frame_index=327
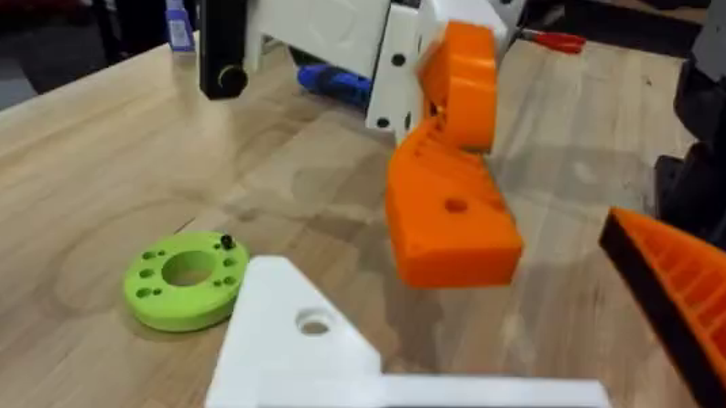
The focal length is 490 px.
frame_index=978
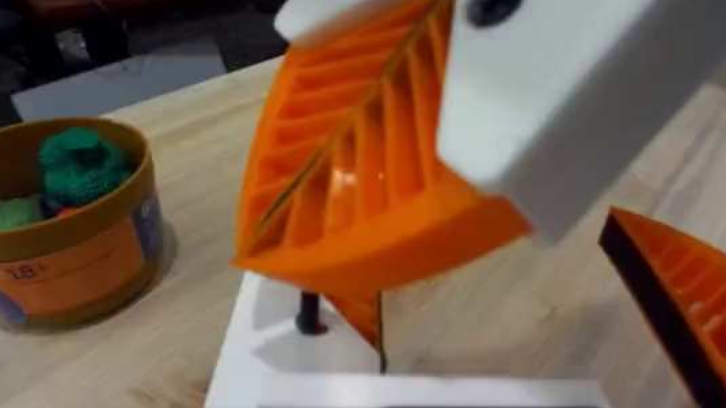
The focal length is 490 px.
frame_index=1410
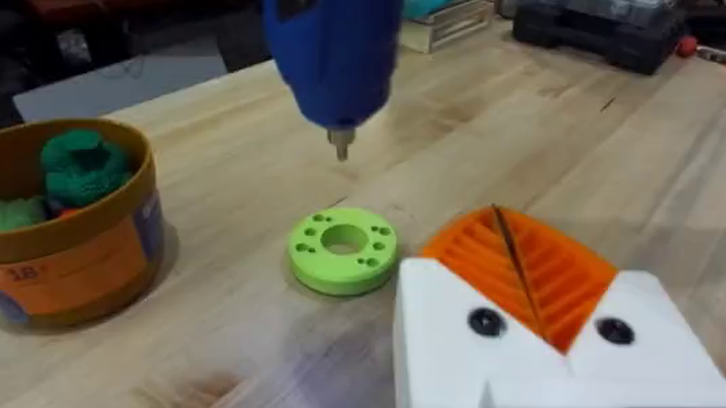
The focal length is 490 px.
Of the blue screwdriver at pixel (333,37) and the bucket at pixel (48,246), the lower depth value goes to the blue screwdriver.
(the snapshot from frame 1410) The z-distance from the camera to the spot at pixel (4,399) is 12 inches.
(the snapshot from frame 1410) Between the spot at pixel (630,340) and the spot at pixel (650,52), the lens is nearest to the spot at pixel (630,340).
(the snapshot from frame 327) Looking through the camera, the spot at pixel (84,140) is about 21 inches away.
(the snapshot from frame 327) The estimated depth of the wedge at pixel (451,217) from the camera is 7 inches.
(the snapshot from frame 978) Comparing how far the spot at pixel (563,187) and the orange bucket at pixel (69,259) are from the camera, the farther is the orange bucket at pixel (69,259).
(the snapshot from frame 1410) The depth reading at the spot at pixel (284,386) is 13 inches.
